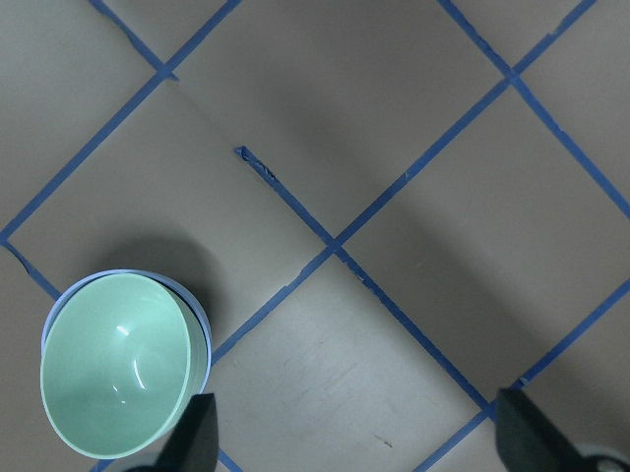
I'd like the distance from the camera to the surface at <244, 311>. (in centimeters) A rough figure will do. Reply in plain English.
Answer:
The z-distance from the camera to the surface at <244, 311> is 47 cm.
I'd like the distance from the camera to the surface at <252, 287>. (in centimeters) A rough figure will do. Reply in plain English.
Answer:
By my estimate, the surface at <252, 287> is 47 cm from the camera.
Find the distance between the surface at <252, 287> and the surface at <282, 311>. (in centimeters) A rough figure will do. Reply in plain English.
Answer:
The actual distance between the surface at <252, 287> and the surface at <282, 311> is close to 4 cm.
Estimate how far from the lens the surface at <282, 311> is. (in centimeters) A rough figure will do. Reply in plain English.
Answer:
The surface at <282, 311> is at a depth of 47 cm.
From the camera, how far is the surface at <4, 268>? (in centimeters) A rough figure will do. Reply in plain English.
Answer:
The surface at <4, 268> is at a depth of 46 cm.
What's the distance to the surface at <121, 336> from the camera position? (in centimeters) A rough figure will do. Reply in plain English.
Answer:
The scene depth at the surface at <121, 336> is 46 cm.
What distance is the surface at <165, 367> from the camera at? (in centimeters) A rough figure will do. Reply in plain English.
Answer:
The image puts the surface at <165, 367> at a depth of 45 cm.
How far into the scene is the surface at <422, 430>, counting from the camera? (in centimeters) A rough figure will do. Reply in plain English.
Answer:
From the viewpoint of this photo, the surface at <422, 430> is 48 cm away.
